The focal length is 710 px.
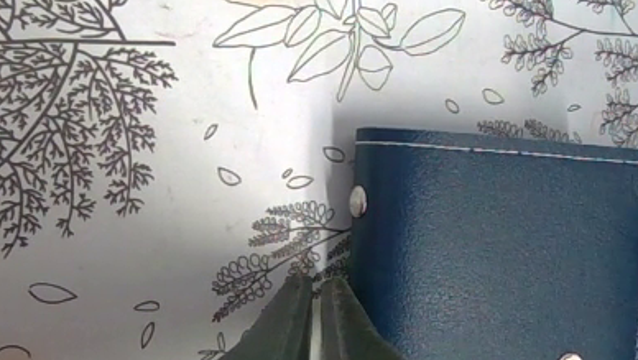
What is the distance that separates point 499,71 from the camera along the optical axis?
0.177m

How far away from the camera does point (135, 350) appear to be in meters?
0.135

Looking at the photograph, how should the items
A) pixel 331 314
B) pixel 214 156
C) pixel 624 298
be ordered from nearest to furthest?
pixel 331 314 < pixel 214 156 < pixel 624 298

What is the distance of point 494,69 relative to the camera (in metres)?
0.176

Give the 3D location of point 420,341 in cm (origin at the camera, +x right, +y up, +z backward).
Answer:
(2.1, -3.3, -14.5)

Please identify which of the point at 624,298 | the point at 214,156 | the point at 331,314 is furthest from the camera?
the point at 624,298

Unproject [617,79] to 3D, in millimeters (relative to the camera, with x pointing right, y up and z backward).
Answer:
(84, 28, -199)

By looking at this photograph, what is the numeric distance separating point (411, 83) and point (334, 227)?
0.126 ft

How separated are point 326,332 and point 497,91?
91 mm

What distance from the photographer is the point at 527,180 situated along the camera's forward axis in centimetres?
15.1

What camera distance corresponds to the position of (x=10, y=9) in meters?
0.122

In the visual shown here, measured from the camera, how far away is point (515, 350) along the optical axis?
153mm

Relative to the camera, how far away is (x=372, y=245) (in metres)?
0.147

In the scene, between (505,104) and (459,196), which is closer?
(459,196)

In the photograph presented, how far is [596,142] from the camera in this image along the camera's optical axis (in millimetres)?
196

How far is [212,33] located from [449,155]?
0.054 m

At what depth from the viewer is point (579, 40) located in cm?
19.1

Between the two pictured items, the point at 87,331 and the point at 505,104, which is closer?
the point at 87,331

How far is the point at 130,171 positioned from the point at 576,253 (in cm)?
9.8

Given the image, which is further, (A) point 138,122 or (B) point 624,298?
(B) point 624,298

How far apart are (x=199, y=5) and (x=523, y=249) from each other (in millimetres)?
84

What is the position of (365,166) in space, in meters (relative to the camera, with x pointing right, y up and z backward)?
(0.010, 0.003, -0.148)

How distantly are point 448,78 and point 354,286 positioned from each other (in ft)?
0.182
